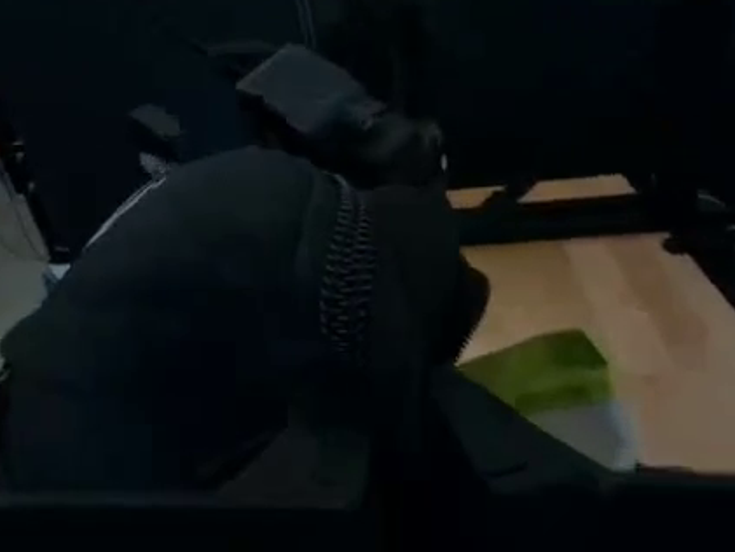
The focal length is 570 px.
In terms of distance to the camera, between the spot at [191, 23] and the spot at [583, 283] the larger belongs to the spot at [191, 23].
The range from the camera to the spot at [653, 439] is 433mm.
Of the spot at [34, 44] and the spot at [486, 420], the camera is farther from the spot at [34, 44].
